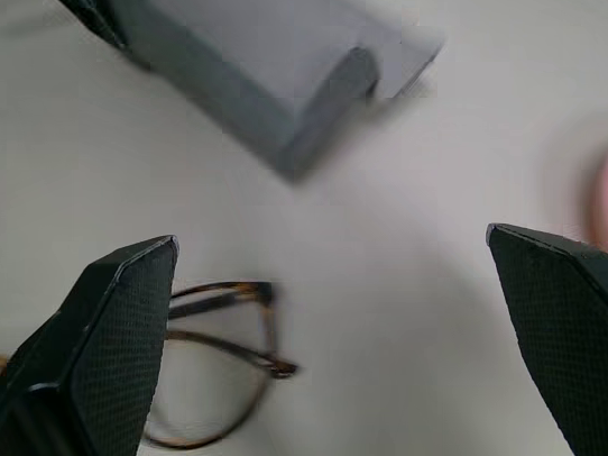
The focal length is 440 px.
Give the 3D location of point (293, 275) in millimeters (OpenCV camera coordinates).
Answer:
(-4, 18, 167)

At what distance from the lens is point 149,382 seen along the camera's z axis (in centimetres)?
8.2

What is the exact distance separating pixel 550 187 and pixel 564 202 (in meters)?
0.010

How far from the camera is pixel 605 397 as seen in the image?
66 millimetres

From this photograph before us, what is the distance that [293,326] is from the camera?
157 mm

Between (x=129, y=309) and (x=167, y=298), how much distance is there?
0.022 m

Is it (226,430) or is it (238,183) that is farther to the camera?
(238,183)

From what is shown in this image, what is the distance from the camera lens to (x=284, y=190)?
189mm

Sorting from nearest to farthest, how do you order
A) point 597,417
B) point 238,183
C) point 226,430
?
point 597,417, point 226,430, point 238,183

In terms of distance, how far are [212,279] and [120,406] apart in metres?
0.092

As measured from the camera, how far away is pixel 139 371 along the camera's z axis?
76 millimetres

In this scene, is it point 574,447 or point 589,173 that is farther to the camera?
point 589,173

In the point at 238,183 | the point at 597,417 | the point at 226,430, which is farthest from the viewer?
the point at 238,183

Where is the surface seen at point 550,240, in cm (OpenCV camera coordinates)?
(4.6, 0.2, 8.3)

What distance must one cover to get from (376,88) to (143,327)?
7.74 inches

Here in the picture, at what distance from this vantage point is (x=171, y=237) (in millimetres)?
99

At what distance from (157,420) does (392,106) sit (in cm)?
18.3

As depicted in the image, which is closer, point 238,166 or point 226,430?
point 226,430

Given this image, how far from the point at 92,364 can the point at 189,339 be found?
3.49 inches

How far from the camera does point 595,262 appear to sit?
0.238 ft

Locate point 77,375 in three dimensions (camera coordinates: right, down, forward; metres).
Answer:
(-0.030, 0.020, 0.057)

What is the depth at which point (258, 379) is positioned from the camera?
14.5 centimetres

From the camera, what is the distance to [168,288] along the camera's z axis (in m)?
0.095
